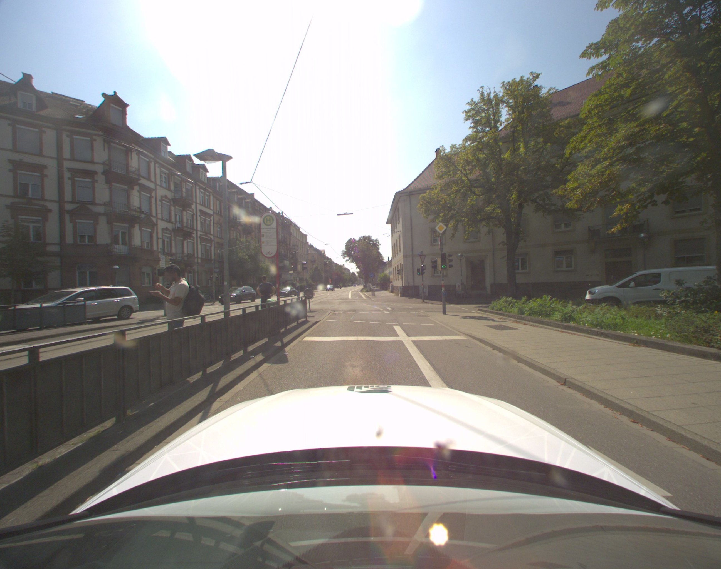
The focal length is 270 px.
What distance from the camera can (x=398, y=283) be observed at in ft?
106

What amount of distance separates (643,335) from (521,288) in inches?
721

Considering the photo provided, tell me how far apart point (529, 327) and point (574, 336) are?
6.11 feet

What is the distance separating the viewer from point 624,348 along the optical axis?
5.25m

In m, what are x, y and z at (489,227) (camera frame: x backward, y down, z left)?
(-20.24, -4.10, -9.31)

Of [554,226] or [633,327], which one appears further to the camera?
[554,226]

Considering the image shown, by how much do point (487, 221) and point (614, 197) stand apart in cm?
1230

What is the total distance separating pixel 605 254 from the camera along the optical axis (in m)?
19.3

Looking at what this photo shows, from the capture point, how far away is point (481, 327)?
905 centimetres

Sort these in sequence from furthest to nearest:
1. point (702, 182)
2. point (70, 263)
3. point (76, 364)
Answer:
1. point (70, 263)
2. point (702, 182)
3. point (76, 364)

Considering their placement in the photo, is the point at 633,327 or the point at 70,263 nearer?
the point at 633,327

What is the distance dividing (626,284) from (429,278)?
15.7 m

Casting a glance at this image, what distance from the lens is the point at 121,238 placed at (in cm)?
2544

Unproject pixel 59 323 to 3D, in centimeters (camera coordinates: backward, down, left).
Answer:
(-1058, 159, 1200)

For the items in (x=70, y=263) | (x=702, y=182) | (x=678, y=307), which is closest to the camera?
(x=678, y=307)

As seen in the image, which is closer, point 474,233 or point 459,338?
point 459,338

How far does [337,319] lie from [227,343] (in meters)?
7.16

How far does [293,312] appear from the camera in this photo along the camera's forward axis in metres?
9.37

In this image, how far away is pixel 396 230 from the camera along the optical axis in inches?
1260

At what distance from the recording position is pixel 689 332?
4921 millimetres

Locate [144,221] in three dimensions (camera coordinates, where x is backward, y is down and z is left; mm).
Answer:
(-27243, -6146, 22283)

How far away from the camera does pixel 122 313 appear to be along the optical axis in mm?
13977

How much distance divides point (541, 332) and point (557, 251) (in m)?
17.6
